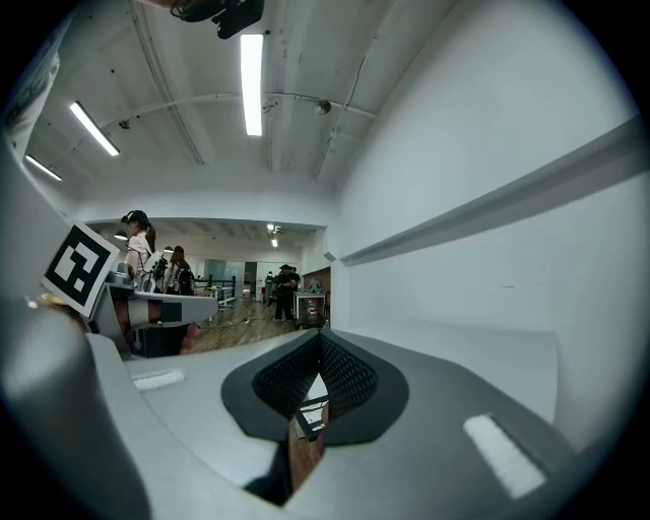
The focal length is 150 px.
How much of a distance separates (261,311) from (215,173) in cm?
381.4

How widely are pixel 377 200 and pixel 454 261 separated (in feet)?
3.112

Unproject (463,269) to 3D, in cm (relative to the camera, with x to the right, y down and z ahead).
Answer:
(86.2, 7.5, 75.5)

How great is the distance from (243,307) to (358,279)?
425.8 centimetres

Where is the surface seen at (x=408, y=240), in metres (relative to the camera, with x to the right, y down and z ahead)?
(0.745, -0.151, 1.244)

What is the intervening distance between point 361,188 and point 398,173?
70.6 cm

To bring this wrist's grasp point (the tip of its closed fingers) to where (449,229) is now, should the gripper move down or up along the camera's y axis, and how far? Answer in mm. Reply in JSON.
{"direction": "up", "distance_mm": 245}

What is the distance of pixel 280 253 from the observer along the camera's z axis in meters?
5.239

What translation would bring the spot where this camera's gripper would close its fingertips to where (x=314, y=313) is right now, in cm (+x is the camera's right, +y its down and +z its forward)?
(-20.3, 119.4, 320.4)

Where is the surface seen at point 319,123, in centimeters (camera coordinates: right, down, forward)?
(-5.8, -180.8, 168.7)

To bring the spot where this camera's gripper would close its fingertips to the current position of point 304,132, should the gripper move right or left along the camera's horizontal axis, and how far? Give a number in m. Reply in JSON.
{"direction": "left", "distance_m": 0.273}

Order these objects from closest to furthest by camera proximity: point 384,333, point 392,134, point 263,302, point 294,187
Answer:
point 384,333, point 392,134, point 294,187, point 263,302

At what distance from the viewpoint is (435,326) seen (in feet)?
2.632

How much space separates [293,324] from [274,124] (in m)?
3.646

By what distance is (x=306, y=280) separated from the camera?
568.6 cm

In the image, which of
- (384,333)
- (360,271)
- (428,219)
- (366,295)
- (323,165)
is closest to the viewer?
(384,333)

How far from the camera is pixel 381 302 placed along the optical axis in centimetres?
157.9

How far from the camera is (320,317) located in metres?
3.304

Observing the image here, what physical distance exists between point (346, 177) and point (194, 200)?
104.69 inches

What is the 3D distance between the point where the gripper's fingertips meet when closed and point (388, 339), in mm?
768

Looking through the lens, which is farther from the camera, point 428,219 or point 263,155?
point 263,155

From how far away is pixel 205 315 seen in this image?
14.7 cm

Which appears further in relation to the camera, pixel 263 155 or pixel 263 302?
pixel 263 302

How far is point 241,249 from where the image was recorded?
4935 mm

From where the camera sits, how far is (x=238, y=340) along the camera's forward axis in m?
2.101

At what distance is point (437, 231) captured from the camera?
958mm

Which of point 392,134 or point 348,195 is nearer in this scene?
point 392,134
